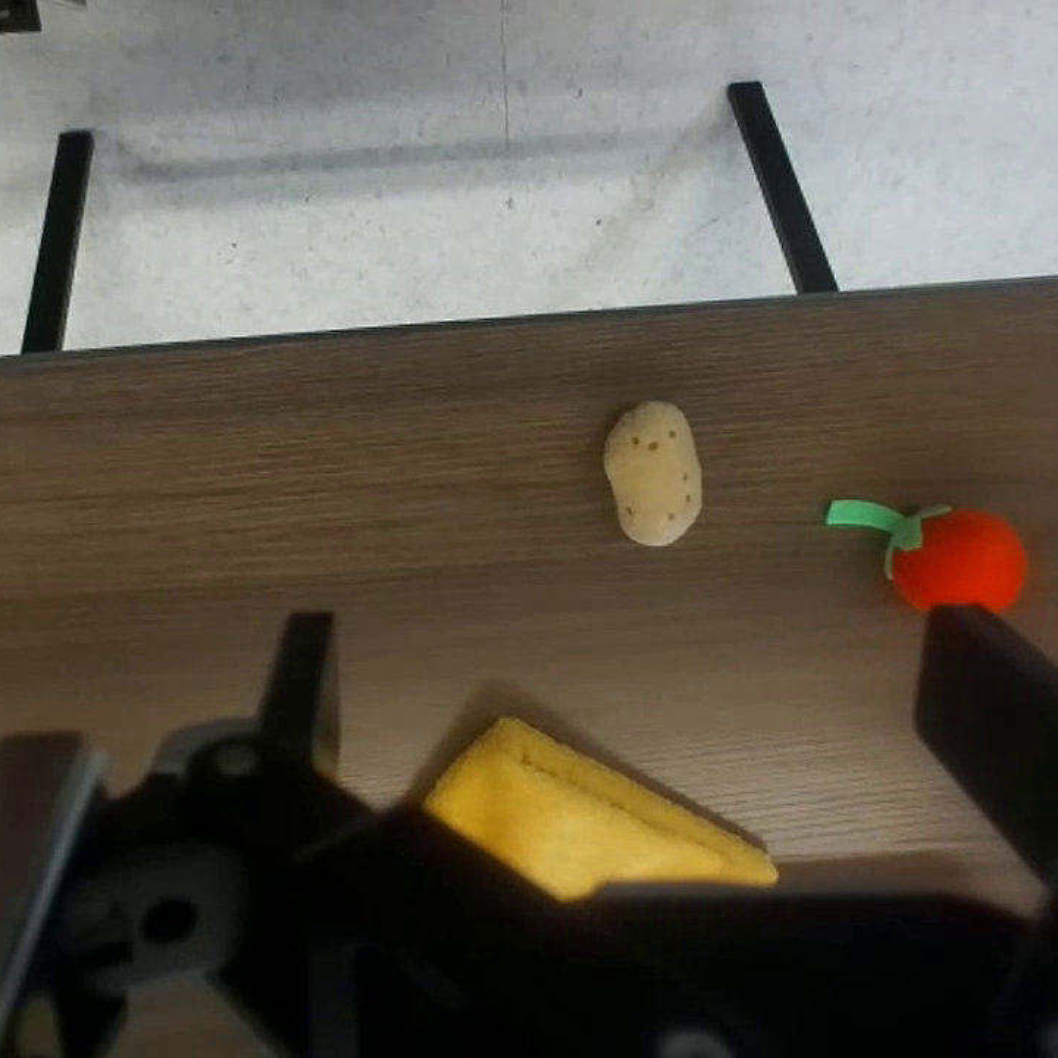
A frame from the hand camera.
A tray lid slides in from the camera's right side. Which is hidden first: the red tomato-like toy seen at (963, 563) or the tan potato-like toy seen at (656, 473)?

The red tomato-like toy

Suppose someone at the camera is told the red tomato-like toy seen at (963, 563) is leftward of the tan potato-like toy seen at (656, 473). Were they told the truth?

No

